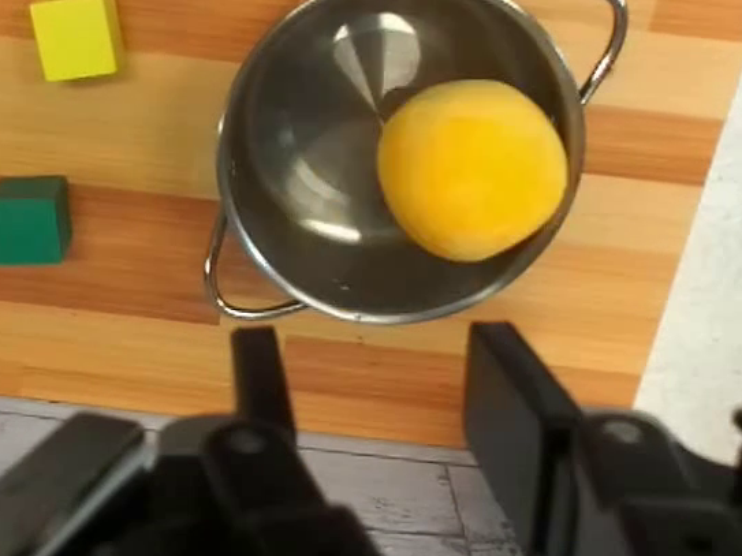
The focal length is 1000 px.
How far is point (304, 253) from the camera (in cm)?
39.7
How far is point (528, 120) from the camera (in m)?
0.330
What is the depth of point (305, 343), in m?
0.464
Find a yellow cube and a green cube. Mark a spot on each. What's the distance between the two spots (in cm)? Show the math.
Yellow cube: at (75, 25), depth ≈ 37.4 cm
Green cube: at (28, 219), depth ≈ 41.0 cm
Offset in the image plane ≈ 7.4 cm
Depth offset = 41.0 − 37.4 = 3.6 cm
Total distance = √(offset in the image plane² + depth offset²) = √(7.4² + 3.6²) = 8.2 cm
